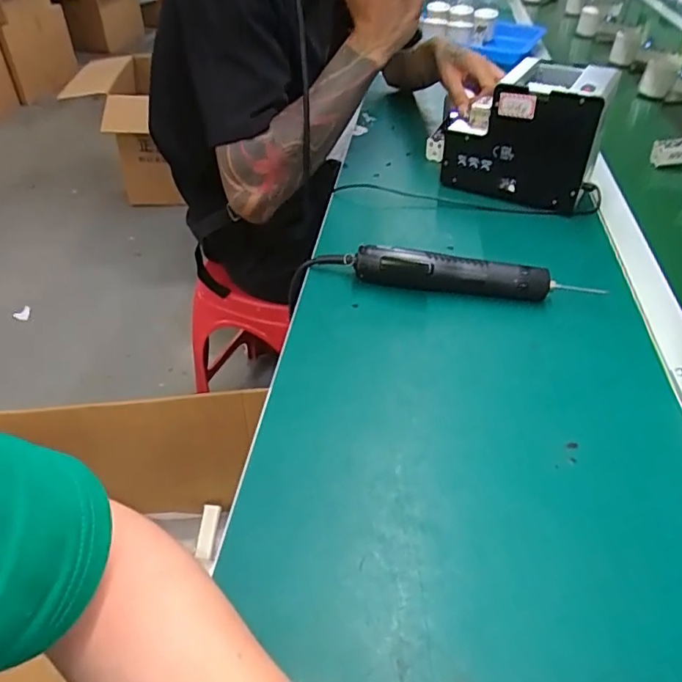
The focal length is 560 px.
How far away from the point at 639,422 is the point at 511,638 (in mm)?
219

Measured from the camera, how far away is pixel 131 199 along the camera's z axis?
7.252 ft

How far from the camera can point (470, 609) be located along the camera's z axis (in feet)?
1.130

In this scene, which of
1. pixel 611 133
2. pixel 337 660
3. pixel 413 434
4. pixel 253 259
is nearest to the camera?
pixel 337 660

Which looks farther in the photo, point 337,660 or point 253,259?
point 253,259

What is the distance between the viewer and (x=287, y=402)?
17.59 inches

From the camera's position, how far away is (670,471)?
42.1 cm

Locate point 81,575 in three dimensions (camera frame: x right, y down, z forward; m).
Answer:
(-0.119, 0.107, 0.256)

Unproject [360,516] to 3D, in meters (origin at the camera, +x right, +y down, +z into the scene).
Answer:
(0.013, 0.122, 0.387)

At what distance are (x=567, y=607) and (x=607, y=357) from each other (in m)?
0.251

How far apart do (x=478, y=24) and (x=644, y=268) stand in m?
1.059

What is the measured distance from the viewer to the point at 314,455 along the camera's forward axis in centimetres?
42.0

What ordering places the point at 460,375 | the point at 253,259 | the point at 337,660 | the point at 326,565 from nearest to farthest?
1. the point at 337,660
2. the point at 326,565
3. the point at 460,375
4. the point at 253,259

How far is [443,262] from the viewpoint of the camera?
1.877ft

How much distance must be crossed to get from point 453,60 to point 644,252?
39.9 centimetres

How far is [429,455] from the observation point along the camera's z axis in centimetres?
42.8

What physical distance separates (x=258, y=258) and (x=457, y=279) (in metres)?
0.513

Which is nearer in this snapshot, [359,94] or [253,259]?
[359,94]

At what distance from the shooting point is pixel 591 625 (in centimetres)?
34.0

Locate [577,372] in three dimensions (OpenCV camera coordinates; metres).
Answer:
(0.213, 0.029, 0.504)

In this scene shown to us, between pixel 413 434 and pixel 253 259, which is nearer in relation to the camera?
pixel 413 434

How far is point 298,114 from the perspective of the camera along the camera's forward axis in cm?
67.7

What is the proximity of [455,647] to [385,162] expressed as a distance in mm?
681
